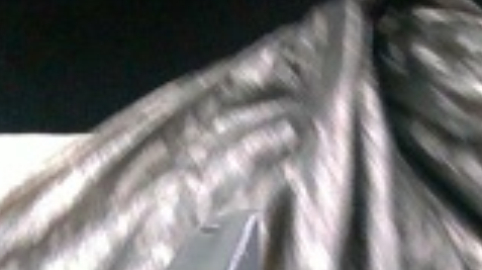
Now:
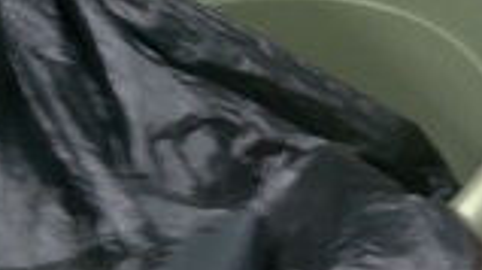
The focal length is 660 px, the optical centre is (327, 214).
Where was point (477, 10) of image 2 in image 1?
out of view
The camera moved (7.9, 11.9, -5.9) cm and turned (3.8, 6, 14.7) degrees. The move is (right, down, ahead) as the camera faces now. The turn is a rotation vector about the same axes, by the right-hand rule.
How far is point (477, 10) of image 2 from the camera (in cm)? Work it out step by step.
Same point in image 1: out of view, so can't triangulate
Estimated depth ≈ 20.4 cm
